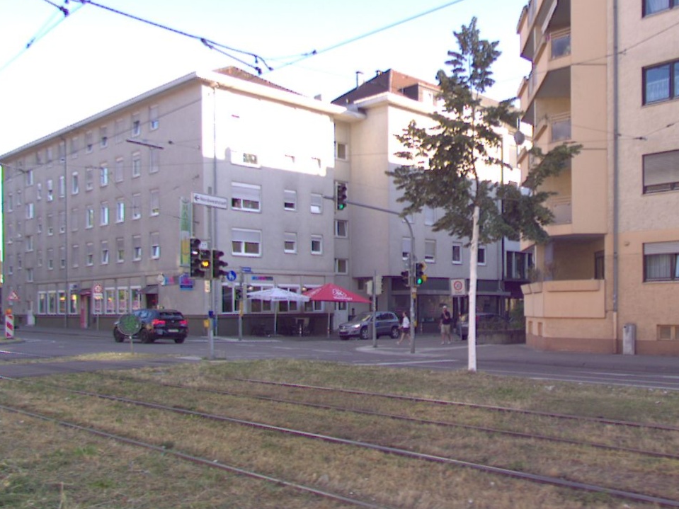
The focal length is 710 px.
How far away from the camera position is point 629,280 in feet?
71.2

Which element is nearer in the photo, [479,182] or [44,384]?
[44,384]

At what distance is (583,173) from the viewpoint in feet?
74.2

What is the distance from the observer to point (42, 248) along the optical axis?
62570mm

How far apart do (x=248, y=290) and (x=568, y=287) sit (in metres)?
24.3

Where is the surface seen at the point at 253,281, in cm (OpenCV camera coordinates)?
(-515, 169, 4535)

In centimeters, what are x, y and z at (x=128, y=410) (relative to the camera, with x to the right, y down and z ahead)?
(-285, 210, 1019)

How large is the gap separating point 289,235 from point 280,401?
1462 inches

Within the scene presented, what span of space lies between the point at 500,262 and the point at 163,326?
31.1 m

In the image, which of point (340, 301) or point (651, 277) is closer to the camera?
point (651, 277)

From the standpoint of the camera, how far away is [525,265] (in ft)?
85.7

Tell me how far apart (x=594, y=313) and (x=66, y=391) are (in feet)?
54.0

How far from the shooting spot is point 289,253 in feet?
154

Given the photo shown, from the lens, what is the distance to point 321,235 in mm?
48871

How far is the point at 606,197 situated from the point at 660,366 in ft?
22.2

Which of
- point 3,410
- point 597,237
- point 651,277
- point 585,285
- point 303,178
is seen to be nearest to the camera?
point 3,410

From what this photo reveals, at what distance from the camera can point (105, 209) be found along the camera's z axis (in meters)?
54.6

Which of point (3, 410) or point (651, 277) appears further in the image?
point (651, 277)

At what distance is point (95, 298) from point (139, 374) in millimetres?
42118

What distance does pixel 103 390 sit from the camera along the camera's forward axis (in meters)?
12.4

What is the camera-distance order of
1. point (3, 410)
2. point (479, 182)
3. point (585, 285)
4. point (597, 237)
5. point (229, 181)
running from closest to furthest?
1. point (3, 410)
2. point (479, 182)
3. point (585, 285)
4. point (597, 237)
5. point (229, 181)

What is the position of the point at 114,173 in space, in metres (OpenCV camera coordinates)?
(-15.25, -5.30, 52.66)

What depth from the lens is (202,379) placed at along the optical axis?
14.1 meters
